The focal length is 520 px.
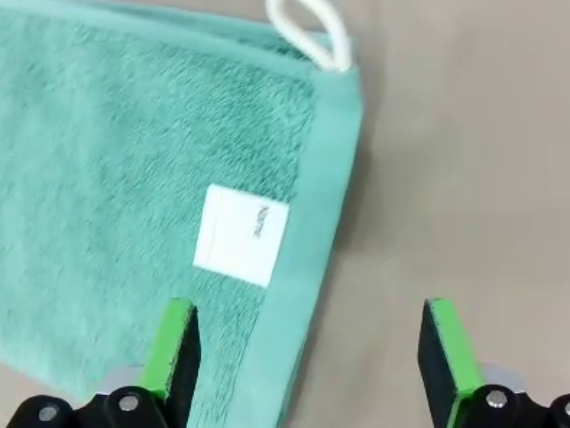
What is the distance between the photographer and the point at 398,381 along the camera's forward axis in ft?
0.66

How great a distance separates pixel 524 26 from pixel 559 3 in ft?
0.06

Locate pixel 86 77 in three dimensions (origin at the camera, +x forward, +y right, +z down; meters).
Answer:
(0.204, -0.084, -0.056)

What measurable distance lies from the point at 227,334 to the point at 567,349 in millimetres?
139

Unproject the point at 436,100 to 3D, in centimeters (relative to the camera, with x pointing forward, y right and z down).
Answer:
(18.2, 5.5, -4.1)

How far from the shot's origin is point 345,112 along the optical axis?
0.18m

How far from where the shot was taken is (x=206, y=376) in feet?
0.70

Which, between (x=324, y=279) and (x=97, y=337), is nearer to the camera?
(x=324, y=279)

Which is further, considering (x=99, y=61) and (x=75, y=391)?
(x=75, y=391)

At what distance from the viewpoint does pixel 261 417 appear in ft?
0.68

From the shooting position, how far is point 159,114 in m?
0.20

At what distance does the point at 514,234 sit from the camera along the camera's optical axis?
0.605 ft

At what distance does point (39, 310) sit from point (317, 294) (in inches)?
5.23

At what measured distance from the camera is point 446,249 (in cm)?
19.0

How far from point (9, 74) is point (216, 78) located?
4.05 inches

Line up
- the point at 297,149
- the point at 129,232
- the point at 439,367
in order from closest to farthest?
1. the point at 439,367
2. the point at 297,149
3. the point at 129,232

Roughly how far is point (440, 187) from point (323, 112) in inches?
2.01

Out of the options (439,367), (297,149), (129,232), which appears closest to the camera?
(439,367)

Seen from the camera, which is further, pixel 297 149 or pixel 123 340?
pixel 123 340

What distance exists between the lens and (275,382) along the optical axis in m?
0.20

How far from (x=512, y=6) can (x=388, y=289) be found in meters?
0.12

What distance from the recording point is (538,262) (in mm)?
184

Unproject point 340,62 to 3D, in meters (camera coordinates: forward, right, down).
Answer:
(0.178, 0.019, -0.053)
